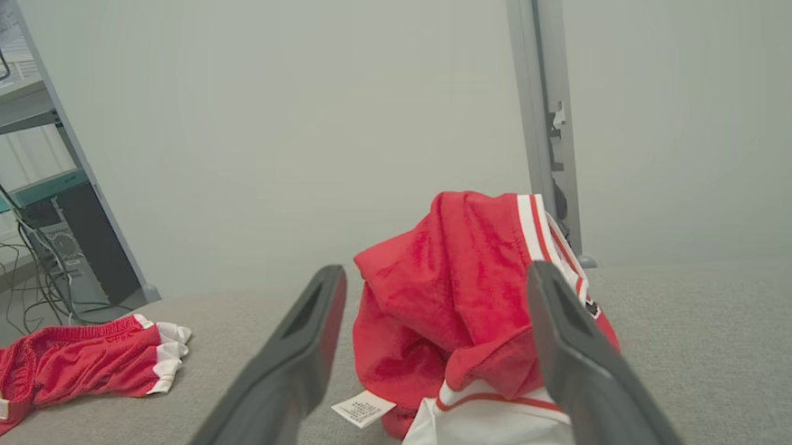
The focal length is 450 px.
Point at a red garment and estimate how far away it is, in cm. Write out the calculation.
Position in the image: (444, 319)
Edges: (420, 222), (509, 399)
Span in the image = sqrt((509 - 420)^2 + (399 - 222)^2) = 198 px
True span: about 11.7 cm
Depth = focal length * true span / span in the image = 450 * 11.7 / 198 = 26.6 cm
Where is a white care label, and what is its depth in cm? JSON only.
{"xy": [363, 407], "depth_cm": 26.3}
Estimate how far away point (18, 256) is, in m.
2.398
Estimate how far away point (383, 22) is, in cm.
68.2
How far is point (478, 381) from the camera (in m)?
0.212
